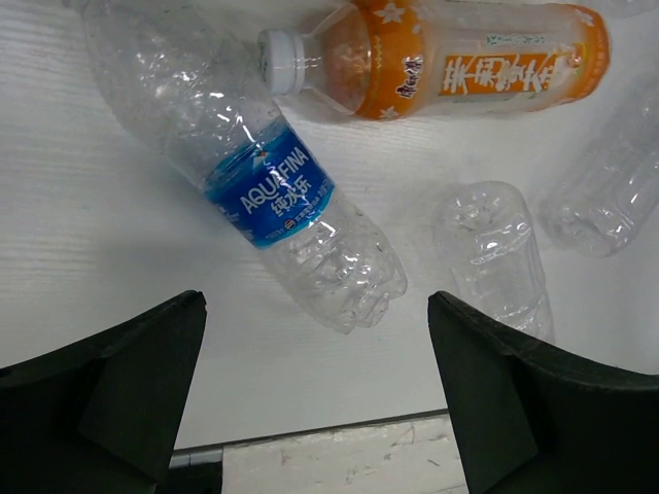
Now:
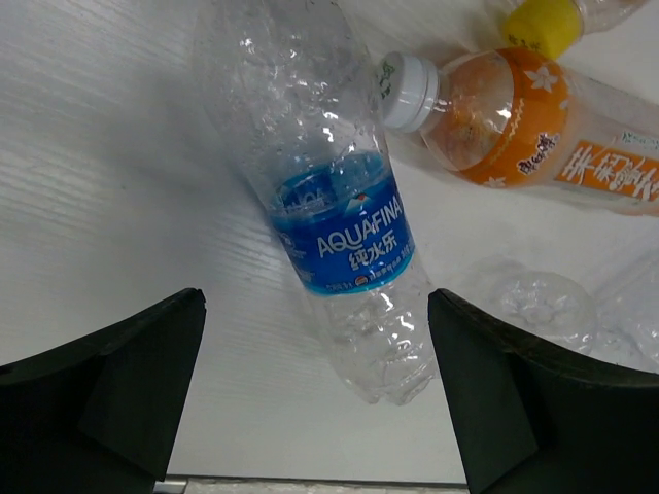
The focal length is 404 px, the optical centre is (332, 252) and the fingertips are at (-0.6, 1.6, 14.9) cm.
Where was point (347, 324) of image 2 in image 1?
[296, 266]
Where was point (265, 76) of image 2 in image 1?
[147, 79]
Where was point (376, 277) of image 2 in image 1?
[301, 217]
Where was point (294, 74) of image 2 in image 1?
[168, 70]
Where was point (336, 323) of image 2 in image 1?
[289, 268]
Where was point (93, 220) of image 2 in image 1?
[78, 242]
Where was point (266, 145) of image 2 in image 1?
[170, 134]
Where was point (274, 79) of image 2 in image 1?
[155, 79]
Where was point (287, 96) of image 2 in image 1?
[169, 88]
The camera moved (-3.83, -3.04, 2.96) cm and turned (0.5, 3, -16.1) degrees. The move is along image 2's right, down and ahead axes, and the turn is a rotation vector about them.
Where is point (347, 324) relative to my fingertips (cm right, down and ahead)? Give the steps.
Same point in image 1: (296, 266)
Lens distortion: small
Corrected for the turn = (296, 266) rotated by (-0.5, -3, 16.1) degrees = (272, 256)
Parallax in x = 272 − 347 = -75 px
Pixels from centre = 272 − 332 = -60 px
Depth = (focal length × move right − pixels from centre × move ahead) / parallax = (404 × (-3.83) − (-60) × 2.96) / (-75) = (-1547.32 − (-177.6)) / (-75) = -1369.72 / (-75) = 18.3 cm
Right of the camera = (x − centre x) × depth / focal length = (347 − 332) × 18.3 / 404 = 0.7 cm
Down from the camera = (y − centre y) × depth / focal length = (324 − 252) × 18.3 / 404 = 3.3 cm
From the fingertips = (right, down, depth) − fingertips = (0.7, 3.3, 18.3) − (-0.6, 1.6, 14.9) = (1.3, 1.7, 3.4) cm
Between the fingers? no
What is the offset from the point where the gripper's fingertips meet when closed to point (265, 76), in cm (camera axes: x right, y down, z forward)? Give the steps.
Same point in image 1: (147, 79)
Lens distortion: small
Corrected for the turn = (147, 79) rotated by (-0.5, -3, 16.1) degrees = (178, 31)
Parallax in x = 178 − 265 = -87 px
Pixels from centre = 178 − 332 = -154 px
Depth = (focal length × move right − pixels from centre × move ahead) / parallax = (404 × (-3.83) − (-154) × 2.96) / (-87) = (-1547.32 − (-455.84)) / (-87) = -1091.48 / (-87) = 12.5 cm
Right of the camera = (x − centre x) × depth / focal length = (265 − 332) × 12.5 / 404 = -2.1 cm
Down from the camera = (y − centre y) × depth / focal length = (76 − 252) × 12.5 / 404 = -5.4 cm
From the fingertips = (right, down, depth) − fingertips = (-2.1, -5.4, 12.5) − (-0.6, 1.6, 14.9) = (-1.5, -7.0, -2.4) cm
Between the fingers? no
